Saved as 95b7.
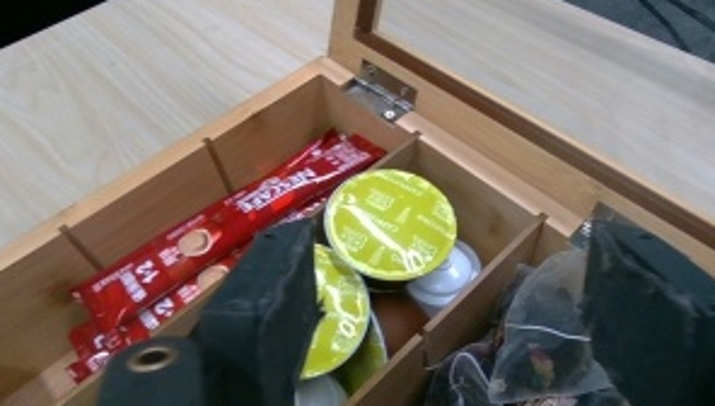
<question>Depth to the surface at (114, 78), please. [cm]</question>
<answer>41.6 cm</answer>
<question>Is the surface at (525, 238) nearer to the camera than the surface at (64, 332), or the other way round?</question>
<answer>The surface at (525, 238)</answer>
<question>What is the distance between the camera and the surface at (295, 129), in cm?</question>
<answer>28.4 cm</answer>
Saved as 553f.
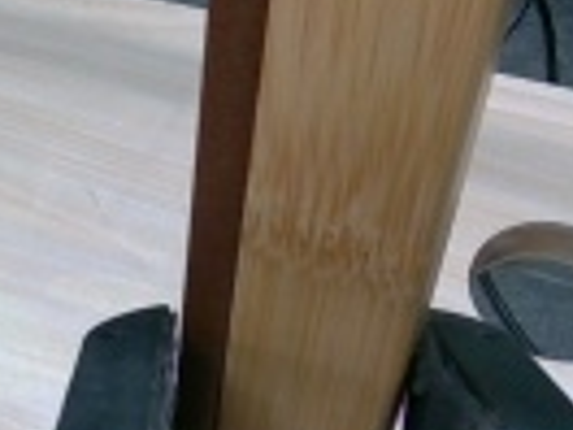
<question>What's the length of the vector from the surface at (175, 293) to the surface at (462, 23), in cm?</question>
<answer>22.1 cm</answer>
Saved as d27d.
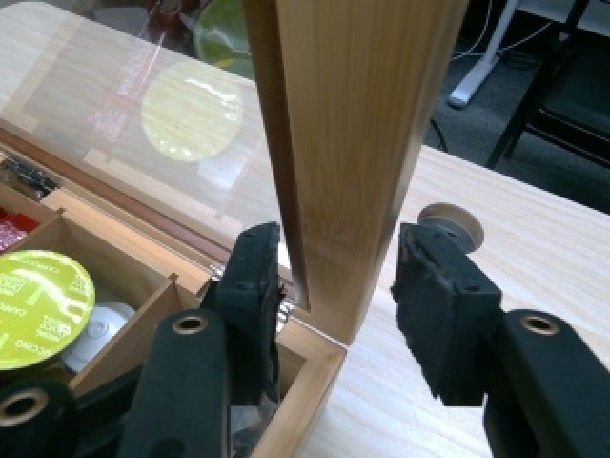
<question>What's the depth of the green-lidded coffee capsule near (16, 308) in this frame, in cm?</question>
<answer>16.3 cm</answer>
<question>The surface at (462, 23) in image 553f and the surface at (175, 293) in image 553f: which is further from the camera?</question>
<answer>The surface at (175, 293) in image 553f</answer>
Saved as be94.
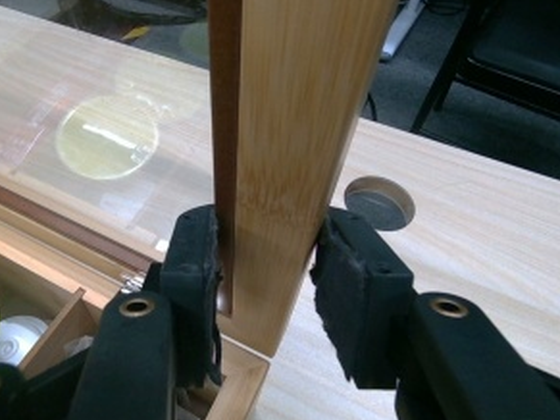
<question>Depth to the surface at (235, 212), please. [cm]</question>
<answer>8.9 cm</answer>
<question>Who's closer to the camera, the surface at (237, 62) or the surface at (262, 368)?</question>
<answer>The surface at (237, 62)</answer>
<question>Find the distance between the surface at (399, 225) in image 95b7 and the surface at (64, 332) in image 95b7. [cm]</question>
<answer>16.8 cm</answer>
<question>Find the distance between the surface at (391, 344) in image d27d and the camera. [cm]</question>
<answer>24.8 cm</answer>
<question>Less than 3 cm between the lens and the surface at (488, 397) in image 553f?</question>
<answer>No</answer>
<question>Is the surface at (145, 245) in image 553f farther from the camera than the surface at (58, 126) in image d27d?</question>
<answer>Yes</answer>
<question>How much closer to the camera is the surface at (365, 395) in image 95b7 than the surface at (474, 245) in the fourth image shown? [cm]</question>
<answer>12.8 cm</answer>
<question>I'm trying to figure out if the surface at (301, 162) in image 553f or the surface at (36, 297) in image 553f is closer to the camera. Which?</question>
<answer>The surface at (301, 162) in image 553f</answer>
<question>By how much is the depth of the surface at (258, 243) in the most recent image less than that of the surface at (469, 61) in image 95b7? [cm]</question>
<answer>13.7 cm</answer>
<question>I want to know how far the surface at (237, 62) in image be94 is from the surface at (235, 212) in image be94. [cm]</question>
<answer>3.4 cm</answer>
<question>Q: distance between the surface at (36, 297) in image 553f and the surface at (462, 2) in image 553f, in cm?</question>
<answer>23.1 cm</answer>
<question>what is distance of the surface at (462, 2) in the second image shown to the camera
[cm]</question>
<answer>6.4 cm</answer>
